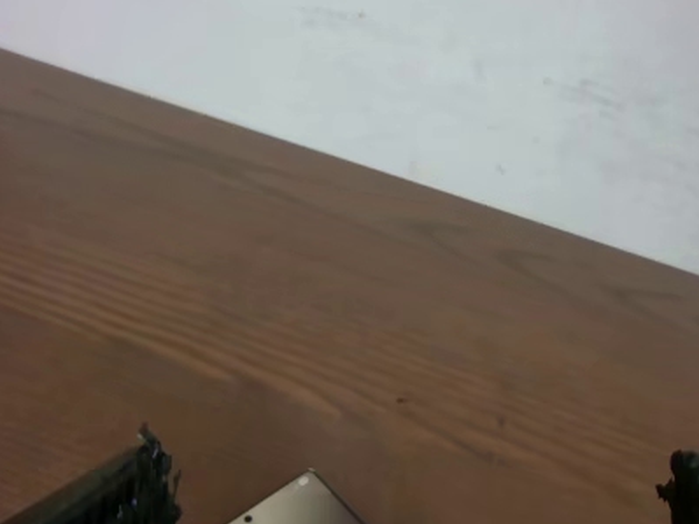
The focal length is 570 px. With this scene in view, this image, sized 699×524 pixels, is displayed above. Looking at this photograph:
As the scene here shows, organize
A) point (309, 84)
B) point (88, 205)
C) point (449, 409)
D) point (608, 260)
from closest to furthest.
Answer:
point (449, 409), point (88, 205), point (608, 260), point (309, 84)

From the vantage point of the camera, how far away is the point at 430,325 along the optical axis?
407 mm

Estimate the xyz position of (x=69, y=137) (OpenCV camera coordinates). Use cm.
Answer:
(-23.6, -10.6, 53.0)

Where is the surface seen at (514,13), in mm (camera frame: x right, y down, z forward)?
(153, -230, 516)

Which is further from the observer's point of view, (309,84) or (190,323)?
(309,84)

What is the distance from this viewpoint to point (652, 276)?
1.815 ft

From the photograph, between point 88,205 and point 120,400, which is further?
point 88,205

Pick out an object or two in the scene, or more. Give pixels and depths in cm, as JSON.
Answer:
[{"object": "plain white wall", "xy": [607, 123], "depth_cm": 53.8}]

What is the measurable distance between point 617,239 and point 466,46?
0.852 feet

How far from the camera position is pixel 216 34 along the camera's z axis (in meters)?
0.599

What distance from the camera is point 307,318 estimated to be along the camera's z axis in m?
0.387

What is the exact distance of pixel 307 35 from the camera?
0.576 meters

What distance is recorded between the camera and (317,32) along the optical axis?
0.573 metres

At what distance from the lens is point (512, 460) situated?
0.314 m

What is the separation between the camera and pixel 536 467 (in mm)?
313

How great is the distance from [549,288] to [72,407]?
0.367 m

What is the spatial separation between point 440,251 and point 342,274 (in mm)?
107

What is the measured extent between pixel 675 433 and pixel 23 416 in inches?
15.03
